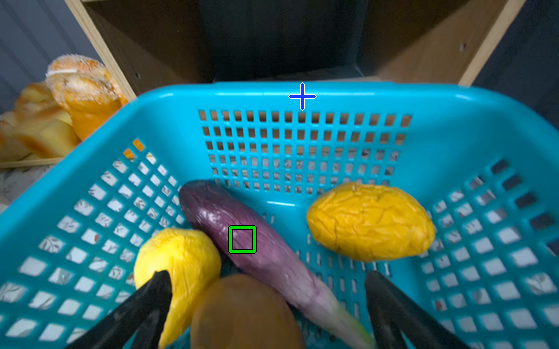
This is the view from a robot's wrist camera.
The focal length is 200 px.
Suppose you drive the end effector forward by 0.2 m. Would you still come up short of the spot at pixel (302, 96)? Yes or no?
No.
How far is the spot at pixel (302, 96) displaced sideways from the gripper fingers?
0.026 m right.
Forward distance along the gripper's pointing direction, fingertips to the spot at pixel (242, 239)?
Around 0.046 m.
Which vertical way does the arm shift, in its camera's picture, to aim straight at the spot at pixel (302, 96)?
Up.
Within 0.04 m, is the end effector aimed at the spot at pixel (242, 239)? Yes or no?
Yes.
